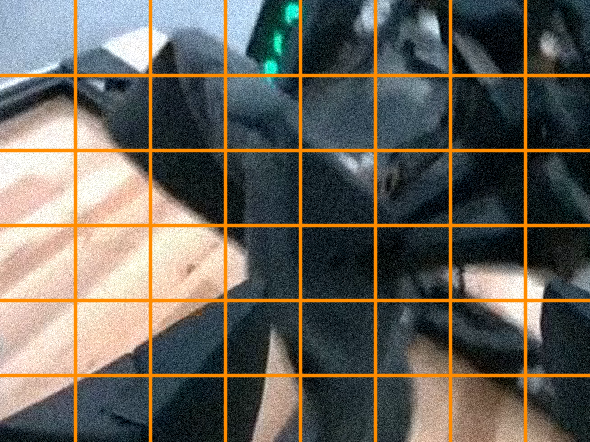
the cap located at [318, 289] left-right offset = left: 22 mm
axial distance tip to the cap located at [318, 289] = 88 mm
